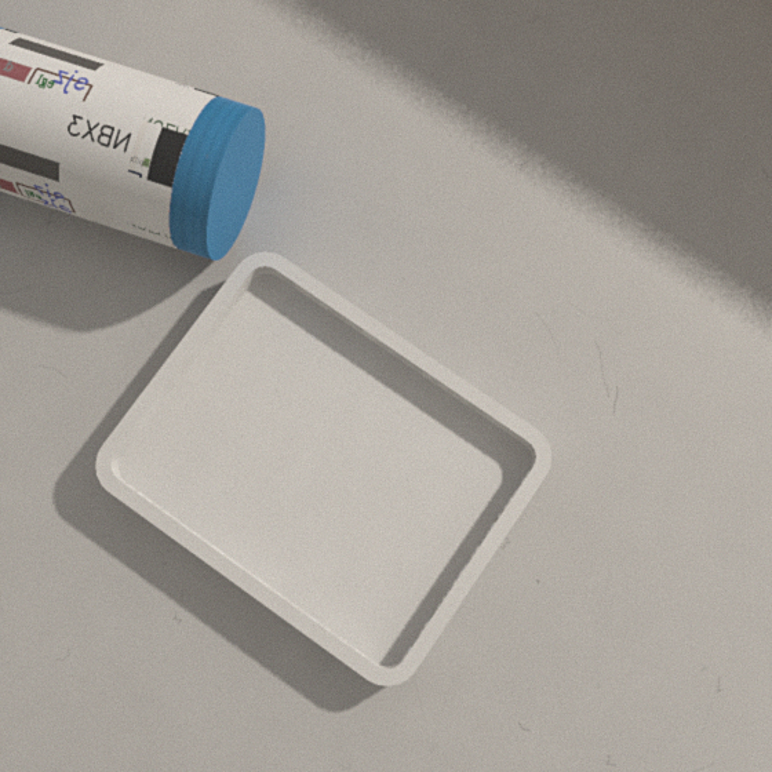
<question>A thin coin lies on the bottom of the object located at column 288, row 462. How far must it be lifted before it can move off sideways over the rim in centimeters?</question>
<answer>Around 1.0 centimeters</answer>
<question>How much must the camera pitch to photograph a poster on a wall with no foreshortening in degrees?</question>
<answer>Around 80°</answer>
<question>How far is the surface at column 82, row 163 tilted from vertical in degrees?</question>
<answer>Around 53°</answer>
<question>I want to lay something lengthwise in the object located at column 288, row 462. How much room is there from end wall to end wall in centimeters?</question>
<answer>Around 13.6 centimeters</answer>
